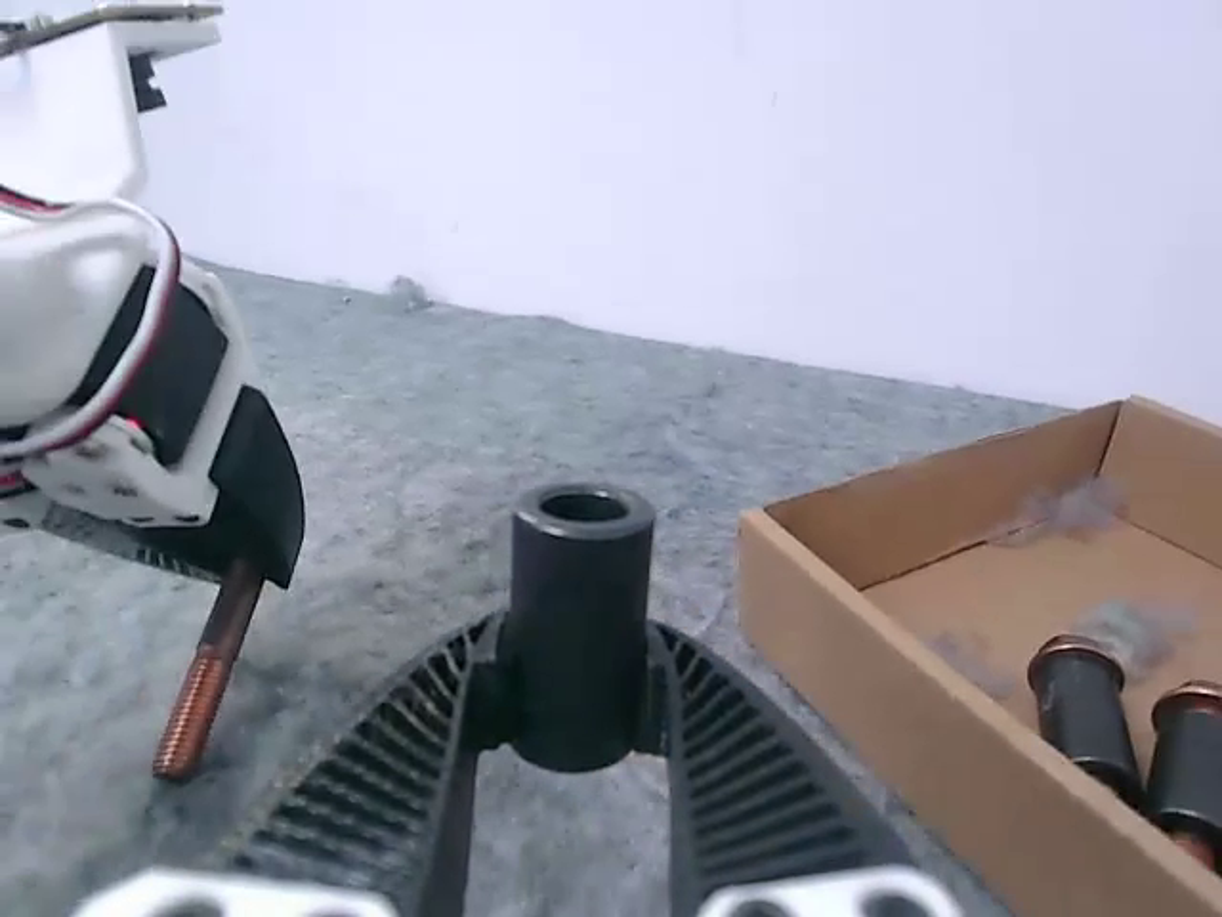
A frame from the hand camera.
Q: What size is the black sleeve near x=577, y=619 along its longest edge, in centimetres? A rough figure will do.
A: 4 cm
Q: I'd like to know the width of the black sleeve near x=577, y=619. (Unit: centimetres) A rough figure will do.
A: 2 cm
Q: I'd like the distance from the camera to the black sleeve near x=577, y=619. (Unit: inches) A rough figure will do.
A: 4 in
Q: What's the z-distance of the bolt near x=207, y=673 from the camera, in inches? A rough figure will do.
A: 8 in
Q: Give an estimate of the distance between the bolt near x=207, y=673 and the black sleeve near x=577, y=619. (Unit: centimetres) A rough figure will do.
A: 13 cm
